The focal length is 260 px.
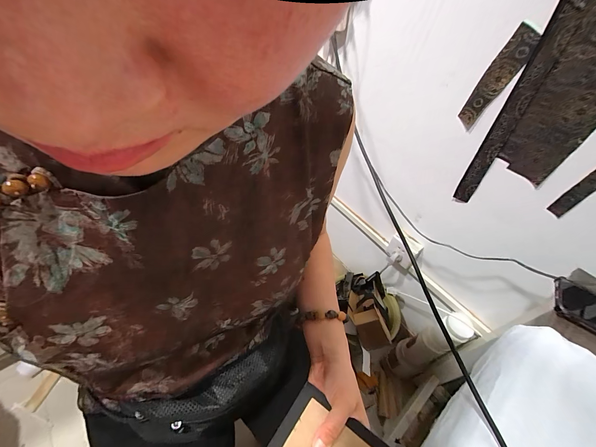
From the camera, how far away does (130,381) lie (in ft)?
0.930

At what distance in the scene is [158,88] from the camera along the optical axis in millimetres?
87

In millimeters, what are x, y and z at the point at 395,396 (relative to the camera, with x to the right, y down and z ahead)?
(356, 632, 944)

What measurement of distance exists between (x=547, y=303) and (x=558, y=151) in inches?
12.96

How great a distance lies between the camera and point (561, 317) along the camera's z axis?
1.338 ft

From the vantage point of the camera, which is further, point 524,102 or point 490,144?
point 490,144

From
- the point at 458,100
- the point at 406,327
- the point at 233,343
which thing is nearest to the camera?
the point at 233,343

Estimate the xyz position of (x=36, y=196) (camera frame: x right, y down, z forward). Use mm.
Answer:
(-152, -16, 149)

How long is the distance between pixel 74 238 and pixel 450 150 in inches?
27.49

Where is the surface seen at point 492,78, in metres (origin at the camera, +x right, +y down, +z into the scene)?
(0.377, -0.282, 0.500)

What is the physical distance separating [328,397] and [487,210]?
664 mm

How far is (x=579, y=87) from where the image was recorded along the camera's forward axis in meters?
0.434

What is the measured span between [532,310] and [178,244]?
798 mm

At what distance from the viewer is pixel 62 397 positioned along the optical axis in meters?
0.864

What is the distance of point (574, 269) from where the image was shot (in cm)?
50.7

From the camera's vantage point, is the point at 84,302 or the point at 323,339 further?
the point at 323,339

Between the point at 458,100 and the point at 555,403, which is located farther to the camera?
the point at 458,100

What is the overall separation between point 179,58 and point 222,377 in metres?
0.375

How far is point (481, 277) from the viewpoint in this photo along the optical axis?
68.5cm

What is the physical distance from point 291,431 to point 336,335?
128 millimetres

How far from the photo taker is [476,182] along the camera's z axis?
0.591 metres

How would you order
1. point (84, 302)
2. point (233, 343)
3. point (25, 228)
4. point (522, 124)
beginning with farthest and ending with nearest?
point (522, 124) > point (233, 343) > point (84, 302) > point (25, 228)

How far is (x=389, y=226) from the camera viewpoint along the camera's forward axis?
0.862 metres
